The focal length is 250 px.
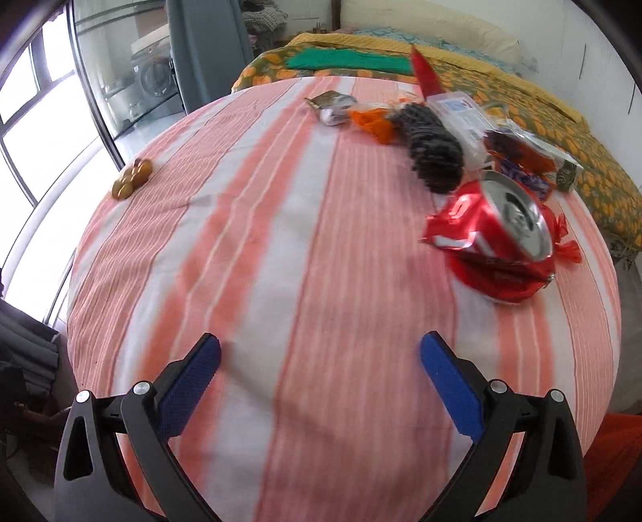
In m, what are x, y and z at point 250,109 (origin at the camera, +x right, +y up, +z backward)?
(-0.102, 0.233, -0.293)

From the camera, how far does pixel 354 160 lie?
0.200m

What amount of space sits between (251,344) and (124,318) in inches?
3.71

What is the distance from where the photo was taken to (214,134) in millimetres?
250

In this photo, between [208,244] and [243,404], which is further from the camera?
[208,244]

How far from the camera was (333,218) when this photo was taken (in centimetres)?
16.0

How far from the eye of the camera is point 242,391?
3.98 inches

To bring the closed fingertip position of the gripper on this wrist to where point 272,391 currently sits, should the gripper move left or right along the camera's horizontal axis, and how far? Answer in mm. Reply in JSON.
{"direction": "left", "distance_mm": 22}

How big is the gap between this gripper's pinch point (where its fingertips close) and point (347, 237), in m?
0.060

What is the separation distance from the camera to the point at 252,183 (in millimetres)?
186

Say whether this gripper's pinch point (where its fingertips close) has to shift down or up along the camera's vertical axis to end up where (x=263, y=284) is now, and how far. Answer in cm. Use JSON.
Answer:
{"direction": "up", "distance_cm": 2.6}

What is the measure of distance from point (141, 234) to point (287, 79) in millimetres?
434

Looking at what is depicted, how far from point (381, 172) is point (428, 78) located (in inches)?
7.10

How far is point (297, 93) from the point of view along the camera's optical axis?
326 millimetres

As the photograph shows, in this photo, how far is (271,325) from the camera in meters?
0.120

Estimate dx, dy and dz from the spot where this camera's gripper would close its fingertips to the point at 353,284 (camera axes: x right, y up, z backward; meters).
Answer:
(0.018, 0.026, -0.001)

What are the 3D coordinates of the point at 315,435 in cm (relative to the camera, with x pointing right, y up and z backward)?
(-0.2, -7.3, -9.0)

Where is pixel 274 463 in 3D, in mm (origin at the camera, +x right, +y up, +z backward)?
(-20, -85, -82)

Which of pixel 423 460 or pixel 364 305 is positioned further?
pixel 364 305

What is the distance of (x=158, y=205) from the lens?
0.180 meters

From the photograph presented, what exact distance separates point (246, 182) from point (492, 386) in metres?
0.205

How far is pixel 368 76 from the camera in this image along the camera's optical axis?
0.407m

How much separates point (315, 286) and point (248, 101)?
0.352 m

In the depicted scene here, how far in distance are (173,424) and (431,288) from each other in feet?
0.454

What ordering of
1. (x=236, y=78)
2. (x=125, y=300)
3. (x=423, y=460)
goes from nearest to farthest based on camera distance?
(x=423, y=460) → (x=125, y=300) → (x=236, y=78)

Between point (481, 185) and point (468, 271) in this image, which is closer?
point (481, 185)

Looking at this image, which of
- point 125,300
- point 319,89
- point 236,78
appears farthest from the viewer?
point 236,78
